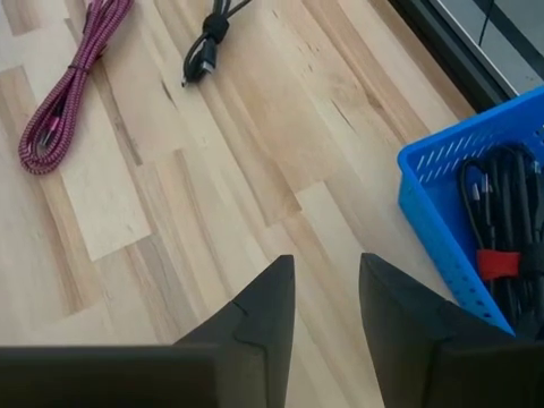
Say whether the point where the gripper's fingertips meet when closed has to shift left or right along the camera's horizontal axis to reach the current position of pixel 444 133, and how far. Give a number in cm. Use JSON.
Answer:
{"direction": "right", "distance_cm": 8.0}

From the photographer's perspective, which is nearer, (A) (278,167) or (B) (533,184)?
(B) (533,184)

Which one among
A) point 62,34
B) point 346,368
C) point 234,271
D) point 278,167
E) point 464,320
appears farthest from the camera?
point 62,34

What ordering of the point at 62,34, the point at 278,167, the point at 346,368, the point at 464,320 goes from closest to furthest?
the point at 464,320, the point at 346,368, the point at 278,167, the point at 62,34

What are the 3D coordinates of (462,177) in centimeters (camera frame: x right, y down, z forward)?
(12.5, -1.7, 23.1)

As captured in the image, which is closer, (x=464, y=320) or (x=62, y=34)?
(x=464, y=320)

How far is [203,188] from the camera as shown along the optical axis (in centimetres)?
25.9

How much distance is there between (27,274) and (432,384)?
260 millimetres

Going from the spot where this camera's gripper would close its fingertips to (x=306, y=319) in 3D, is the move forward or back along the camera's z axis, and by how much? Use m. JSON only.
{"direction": "forward", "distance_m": 0.119}

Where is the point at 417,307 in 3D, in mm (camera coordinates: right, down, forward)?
(28, 20, 69)

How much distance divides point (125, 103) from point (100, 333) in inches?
6.50

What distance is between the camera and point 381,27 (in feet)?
0.991

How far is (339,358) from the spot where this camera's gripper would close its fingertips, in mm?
135

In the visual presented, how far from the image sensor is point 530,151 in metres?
0.230

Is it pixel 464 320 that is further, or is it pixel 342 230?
pixel 342 230

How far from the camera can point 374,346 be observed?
0.089 m

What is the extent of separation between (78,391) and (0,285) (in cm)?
25.9

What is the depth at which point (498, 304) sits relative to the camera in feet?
0.673

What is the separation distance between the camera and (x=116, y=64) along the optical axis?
0.298 metres

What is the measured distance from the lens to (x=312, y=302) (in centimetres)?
23.1

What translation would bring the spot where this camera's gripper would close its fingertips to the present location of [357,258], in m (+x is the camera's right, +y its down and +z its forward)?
(0.039, 0.017, 0.130)

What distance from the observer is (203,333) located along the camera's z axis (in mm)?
61

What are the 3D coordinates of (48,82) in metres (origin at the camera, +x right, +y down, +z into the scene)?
(-0.173, -0.094, 0.294)

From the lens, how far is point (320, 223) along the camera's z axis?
248mm

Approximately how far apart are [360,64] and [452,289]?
18.4 centimetres

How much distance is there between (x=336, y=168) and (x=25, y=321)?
0.728 ft

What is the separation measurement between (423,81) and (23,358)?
0.307 metres
